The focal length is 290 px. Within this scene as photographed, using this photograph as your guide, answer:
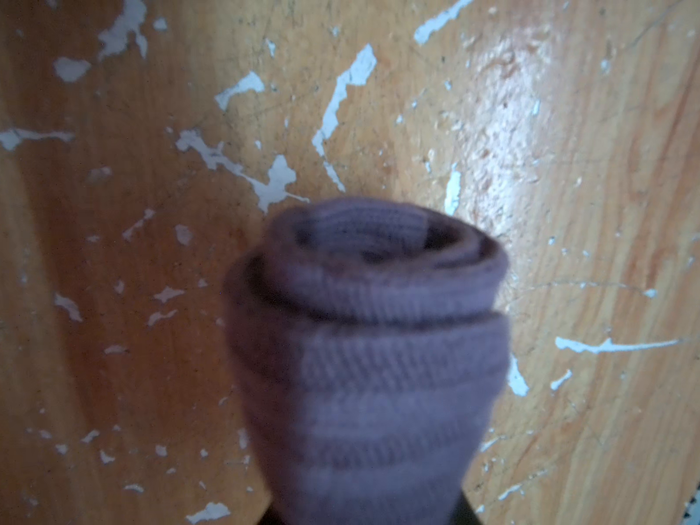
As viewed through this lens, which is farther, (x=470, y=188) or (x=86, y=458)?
(x=86, y=458)

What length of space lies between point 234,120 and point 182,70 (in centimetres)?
1.8

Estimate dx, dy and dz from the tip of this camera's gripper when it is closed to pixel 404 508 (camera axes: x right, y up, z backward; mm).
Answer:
(6, 3, 38)

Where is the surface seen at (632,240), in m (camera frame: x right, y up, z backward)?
(0.100, 0.007, -0.098)

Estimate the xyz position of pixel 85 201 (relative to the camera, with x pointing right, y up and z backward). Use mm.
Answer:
(-84, 18, -98)

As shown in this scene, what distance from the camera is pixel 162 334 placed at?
0.111 meters

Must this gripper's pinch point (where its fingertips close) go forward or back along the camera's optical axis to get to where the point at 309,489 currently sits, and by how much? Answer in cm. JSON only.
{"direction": "back", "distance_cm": 3.7}

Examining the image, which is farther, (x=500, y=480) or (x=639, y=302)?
(x=500, y=480)

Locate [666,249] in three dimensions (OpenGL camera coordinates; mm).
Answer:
(114, 4, -99)

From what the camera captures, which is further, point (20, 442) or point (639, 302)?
point (20, 442)

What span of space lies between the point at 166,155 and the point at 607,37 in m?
0.136

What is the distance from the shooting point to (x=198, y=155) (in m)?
0.093

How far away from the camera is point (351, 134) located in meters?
0.090

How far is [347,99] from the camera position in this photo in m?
0.087

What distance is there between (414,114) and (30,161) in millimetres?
118

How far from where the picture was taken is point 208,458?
12.8 centimetres

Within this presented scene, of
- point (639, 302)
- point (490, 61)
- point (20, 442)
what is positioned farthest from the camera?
point (20, 442)

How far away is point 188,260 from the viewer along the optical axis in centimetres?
10.3

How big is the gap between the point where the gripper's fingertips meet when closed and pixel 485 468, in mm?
76

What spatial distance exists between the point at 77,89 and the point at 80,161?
1.9 centimetres

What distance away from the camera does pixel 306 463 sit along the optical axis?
0.059 m

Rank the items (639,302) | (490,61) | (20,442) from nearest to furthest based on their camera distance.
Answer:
(490,61) → (639,302) → (20,442)

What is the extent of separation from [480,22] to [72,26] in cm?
11.4

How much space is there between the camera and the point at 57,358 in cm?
11.5

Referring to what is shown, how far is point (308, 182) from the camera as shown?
95 millimetres

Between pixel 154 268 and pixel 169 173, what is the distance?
1.23 inches

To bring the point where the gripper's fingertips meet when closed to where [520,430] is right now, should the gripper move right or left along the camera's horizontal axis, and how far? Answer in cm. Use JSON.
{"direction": "right", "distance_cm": 6.9}
